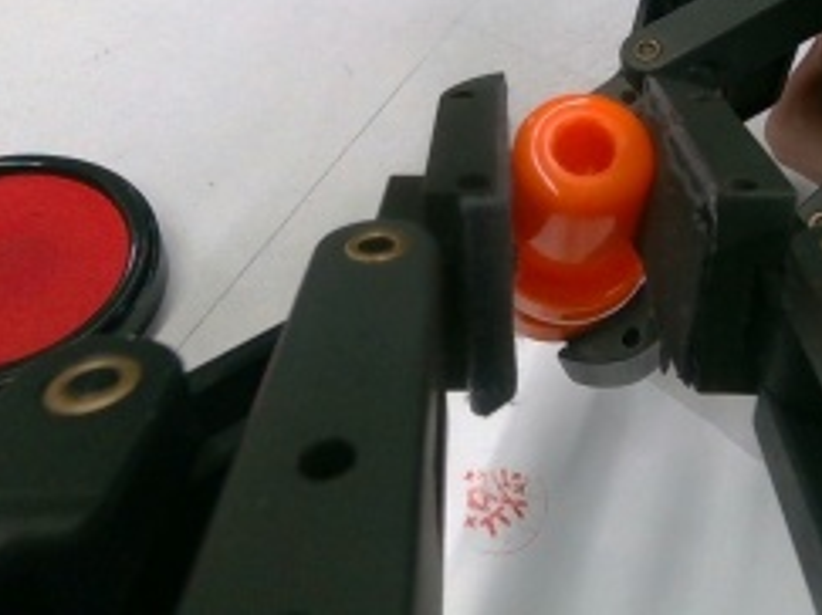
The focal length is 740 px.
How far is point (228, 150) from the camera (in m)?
0.221
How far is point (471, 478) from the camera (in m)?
0.175
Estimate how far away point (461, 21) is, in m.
0.278
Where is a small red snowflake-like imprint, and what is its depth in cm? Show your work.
Location: (502, 488)
Endpoints: (504, 468), (504, 552)
Size in pixels = 552 - 468 = 84 px
Physical size ~ 1.9 cm
Depth = focal length * physical size / size in pixels = 740 * 1.9 / 84 = 16.7 cm
